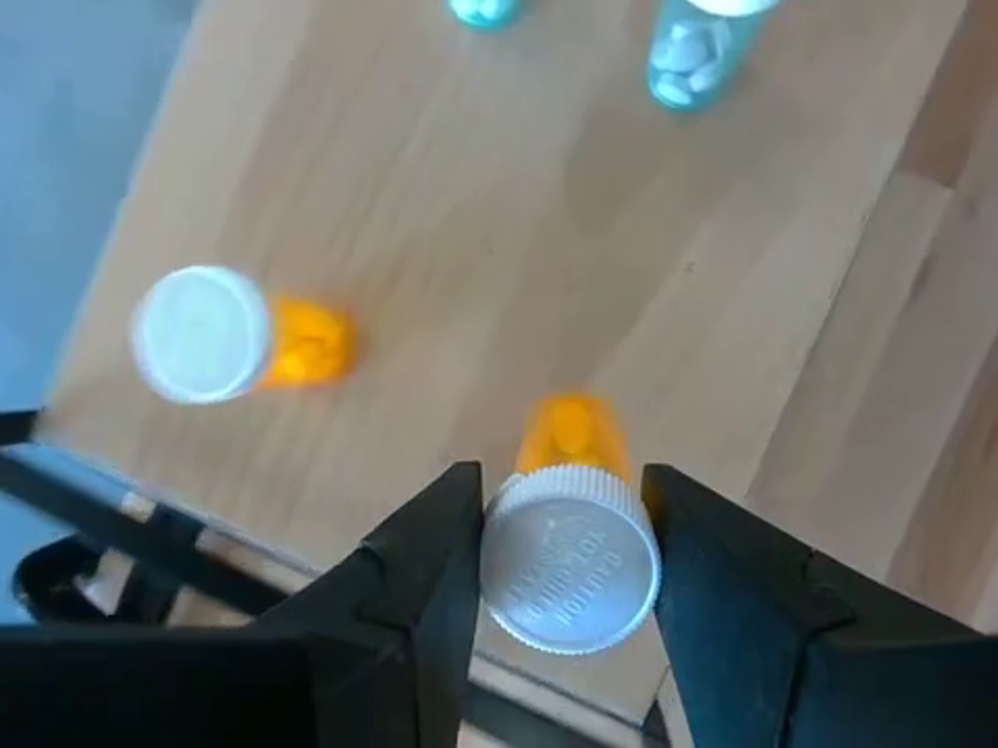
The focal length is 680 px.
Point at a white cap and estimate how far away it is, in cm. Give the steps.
Location: (570, 551)
Edge pixels: (570, 466), (570, 653)
Span in pixels = 653 - 466 = 187 px
True span ≈ 2.6 cm
Depth = focal length · true span / span in pixels = 680 · 2.6 / 187 = 9.5 cm
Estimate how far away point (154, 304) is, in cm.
13.2
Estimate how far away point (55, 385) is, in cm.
20.2
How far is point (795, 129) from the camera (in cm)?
17.8
